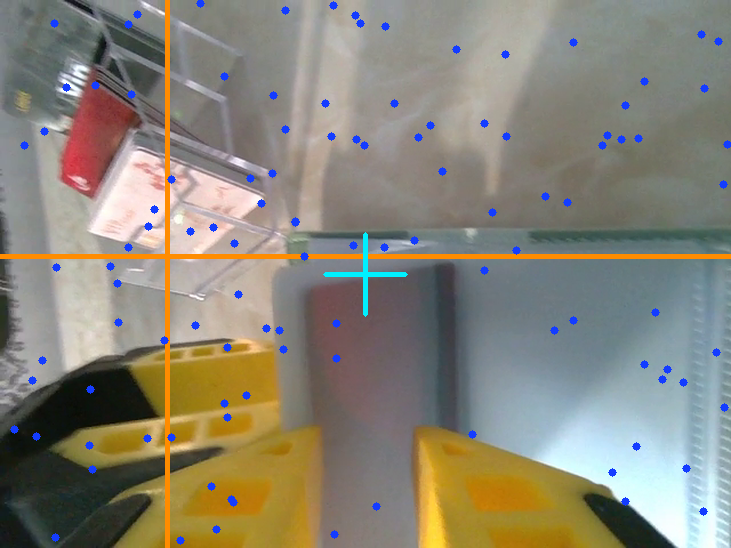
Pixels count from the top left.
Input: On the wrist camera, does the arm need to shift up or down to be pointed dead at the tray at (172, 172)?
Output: Up
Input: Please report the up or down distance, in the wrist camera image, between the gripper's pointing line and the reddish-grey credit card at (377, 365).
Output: Up: 0.006 m
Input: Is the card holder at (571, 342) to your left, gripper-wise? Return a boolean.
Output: False
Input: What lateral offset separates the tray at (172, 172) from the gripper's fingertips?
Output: Left: 0.078 m
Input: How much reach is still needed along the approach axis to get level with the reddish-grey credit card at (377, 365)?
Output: Approx. 0.020 m
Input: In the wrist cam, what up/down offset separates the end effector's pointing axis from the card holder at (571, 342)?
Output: Up: 0.007 m
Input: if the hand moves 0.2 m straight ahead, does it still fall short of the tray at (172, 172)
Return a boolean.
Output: False
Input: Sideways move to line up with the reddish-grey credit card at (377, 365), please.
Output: Right: 0.002 m
